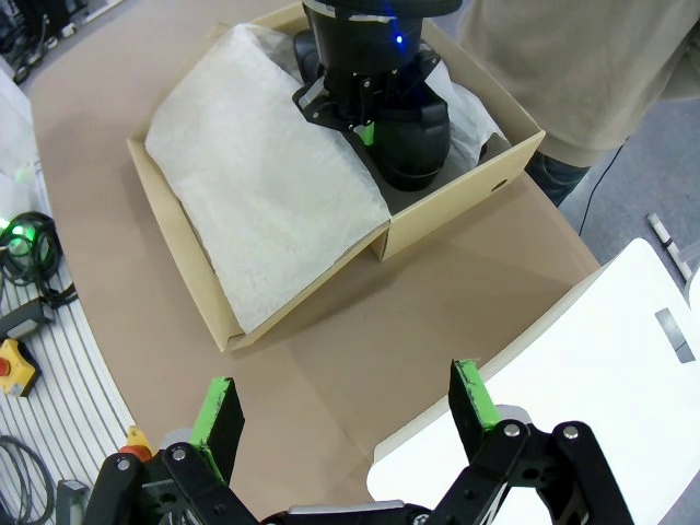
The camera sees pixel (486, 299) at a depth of 44.5 cm.
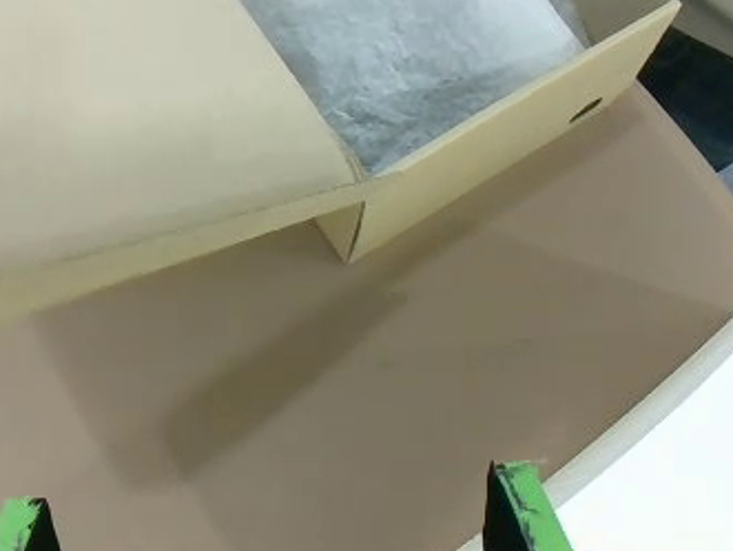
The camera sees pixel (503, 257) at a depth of 47.0 cm.
